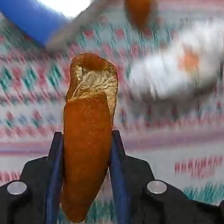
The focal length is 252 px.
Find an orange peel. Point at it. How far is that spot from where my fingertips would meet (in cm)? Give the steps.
Where the fingertips would meet: at (86, 144), depth ≈ 13.1 cm
Orange peel: at (87, 131), depth ≈ 10.7 cm
Ahead = object depth - fingertip depth = 10.7 - 13.1 = -2.4 cm
Right of the fingertips ≈ 0.0 cm
Down from the fingertips ≈ -1.2 cm
Distance = sqrt(ahead^2 + right^2 + down^2) = sqrt((-2.4)^2 + 0.0^2 + (-1.2)^2) = 2.7 cm
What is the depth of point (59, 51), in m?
0.17
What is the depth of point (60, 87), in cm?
16.9
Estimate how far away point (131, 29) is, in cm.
18.2
